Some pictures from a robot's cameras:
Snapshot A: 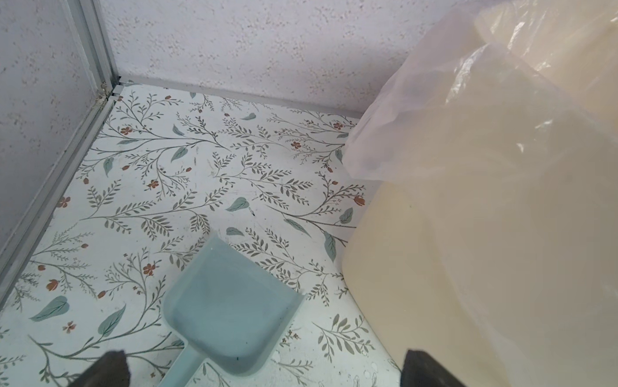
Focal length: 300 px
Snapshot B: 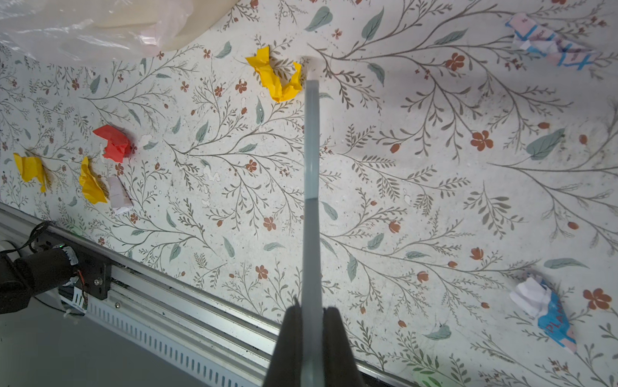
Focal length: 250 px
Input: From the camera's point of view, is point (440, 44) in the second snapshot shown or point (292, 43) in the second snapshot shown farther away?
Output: Point (292, 43) in the second snapshot shown.
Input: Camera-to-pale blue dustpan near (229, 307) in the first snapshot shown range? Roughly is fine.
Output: 302 mm.
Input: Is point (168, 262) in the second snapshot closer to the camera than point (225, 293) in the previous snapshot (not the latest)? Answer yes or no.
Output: No.
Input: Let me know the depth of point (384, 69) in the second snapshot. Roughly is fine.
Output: 260 mm.
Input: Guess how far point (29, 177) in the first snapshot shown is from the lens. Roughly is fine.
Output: 353 mm.
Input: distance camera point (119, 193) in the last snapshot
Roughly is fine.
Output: 408 mm.
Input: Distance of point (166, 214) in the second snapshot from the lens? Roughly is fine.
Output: 392 mm.
